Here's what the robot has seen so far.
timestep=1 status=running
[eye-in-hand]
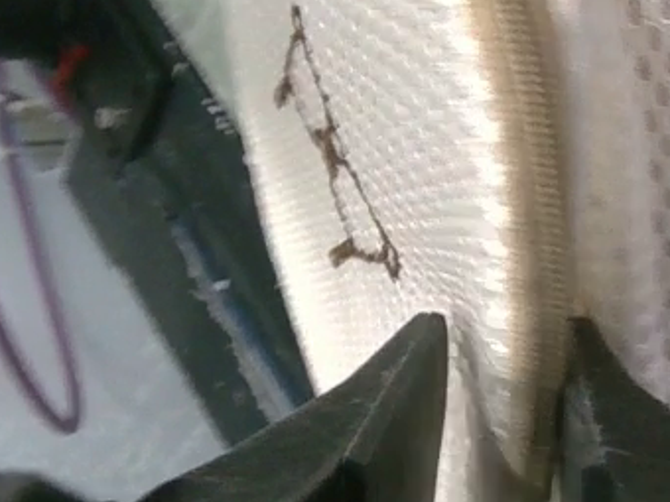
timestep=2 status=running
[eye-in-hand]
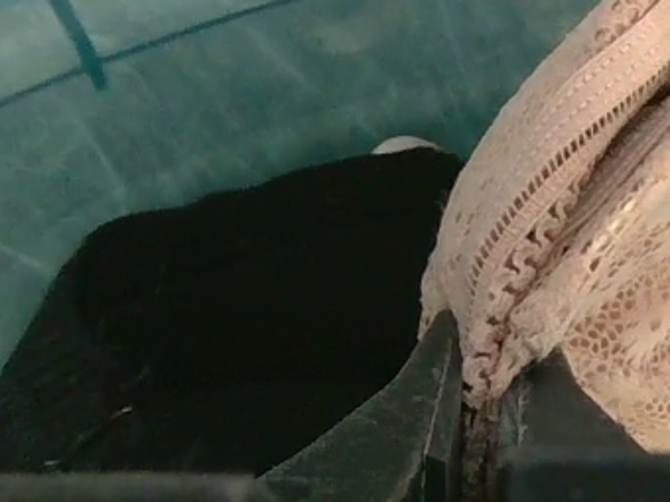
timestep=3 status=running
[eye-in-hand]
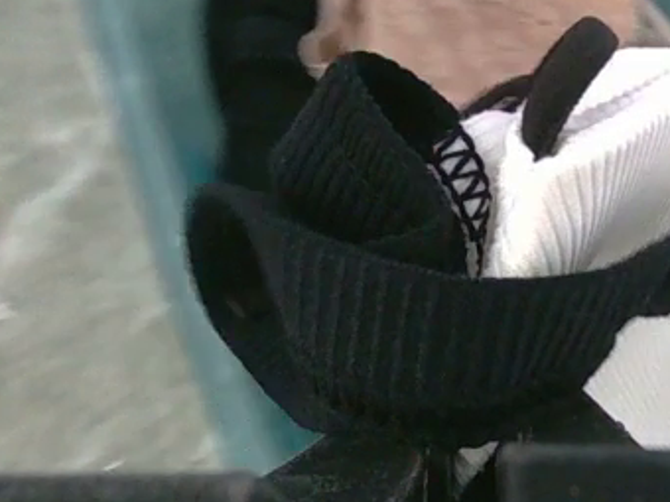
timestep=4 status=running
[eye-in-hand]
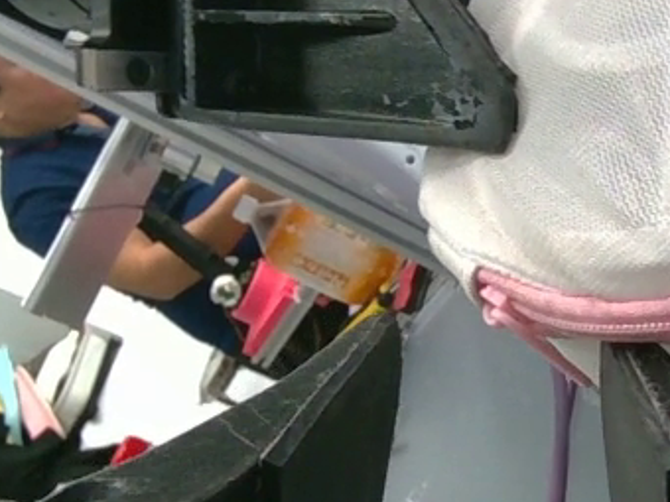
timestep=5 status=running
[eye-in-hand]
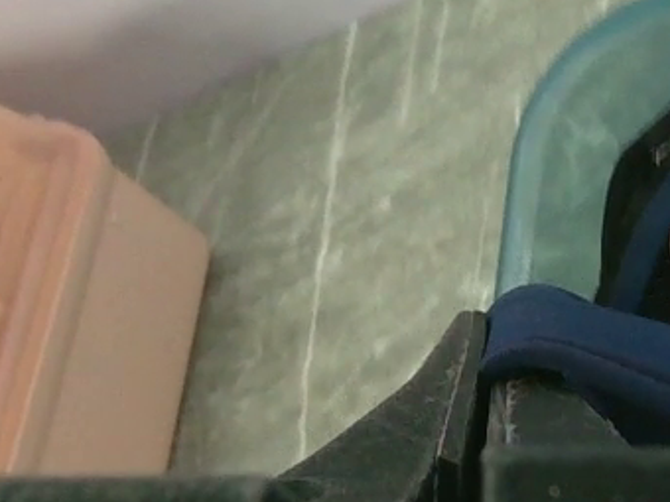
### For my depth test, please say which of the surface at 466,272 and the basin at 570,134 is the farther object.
The surface at 466,272

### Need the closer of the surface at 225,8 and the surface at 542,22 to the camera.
The surface at 542,22

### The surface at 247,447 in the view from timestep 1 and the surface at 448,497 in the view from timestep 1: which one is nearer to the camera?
The surface at 247,447 in the view from timestep 1

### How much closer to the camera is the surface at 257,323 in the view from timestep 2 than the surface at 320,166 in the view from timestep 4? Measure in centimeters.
65.2 cm

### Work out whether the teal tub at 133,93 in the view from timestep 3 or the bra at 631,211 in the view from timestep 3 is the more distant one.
The teal tub

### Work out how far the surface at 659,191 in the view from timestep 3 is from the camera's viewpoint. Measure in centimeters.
10.0 cm

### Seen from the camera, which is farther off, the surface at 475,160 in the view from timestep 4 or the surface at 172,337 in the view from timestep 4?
The surface at 172,337 in the view from timestep 4

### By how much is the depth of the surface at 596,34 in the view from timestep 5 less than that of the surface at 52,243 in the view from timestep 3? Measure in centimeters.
6.1 cm

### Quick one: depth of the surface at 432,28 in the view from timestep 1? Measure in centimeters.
12.0 cm

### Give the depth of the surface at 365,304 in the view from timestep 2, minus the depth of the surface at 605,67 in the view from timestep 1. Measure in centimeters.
5.6 cm

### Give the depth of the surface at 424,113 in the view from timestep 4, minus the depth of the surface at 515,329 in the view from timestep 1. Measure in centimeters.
5.1 cm

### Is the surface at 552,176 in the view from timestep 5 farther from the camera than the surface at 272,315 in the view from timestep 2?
Yes

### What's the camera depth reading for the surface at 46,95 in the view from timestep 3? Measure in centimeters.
41.1 cm

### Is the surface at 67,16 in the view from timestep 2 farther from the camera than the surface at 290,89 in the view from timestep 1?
No

